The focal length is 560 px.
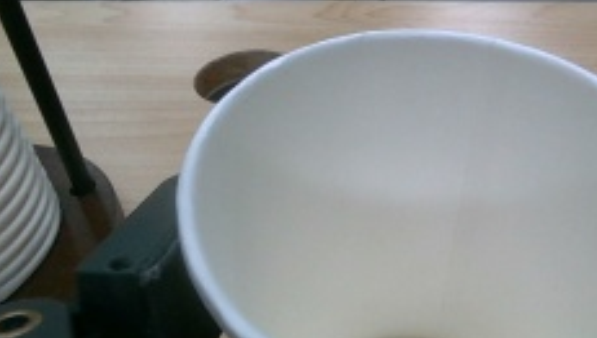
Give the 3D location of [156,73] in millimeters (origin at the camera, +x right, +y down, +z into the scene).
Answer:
(-68, -47, 286)

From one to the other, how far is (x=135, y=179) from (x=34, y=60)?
6.3cm

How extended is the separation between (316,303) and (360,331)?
0.032m

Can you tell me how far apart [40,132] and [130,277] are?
8.28 inches

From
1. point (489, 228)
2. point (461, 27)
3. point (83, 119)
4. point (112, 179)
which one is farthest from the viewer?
point (461, 27)

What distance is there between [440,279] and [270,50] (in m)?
0.201

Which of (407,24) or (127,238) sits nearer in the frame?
(127,238)

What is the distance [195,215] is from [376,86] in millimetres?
39

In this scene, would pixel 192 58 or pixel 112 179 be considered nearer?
pixel 112 179

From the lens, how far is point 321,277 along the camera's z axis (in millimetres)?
104

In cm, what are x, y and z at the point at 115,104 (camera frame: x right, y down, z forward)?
(-8.1, -2.9, 26.8)

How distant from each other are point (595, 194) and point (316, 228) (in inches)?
1.80

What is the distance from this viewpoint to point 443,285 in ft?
0.387

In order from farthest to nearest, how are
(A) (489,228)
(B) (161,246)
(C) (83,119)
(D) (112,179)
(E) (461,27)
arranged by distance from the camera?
(E) (461,27) > (C) (83,119) > (D) (112,179) > (A) (489,228) > (B) (161,246)

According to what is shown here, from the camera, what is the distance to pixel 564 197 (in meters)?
0.084

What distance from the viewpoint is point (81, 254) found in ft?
0.602

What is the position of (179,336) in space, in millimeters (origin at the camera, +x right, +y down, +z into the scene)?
(-15, 22, 75)

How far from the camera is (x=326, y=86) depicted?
87 mm

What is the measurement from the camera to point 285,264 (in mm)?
94

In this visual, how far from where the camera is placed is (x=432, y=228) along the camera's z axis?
105 millimetres

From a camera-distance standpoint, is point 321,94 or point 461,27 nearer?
point 321,94

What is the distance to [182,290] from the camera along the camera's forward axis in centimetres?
7.5

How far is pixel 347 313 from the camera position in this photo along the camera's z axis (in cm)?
12.3
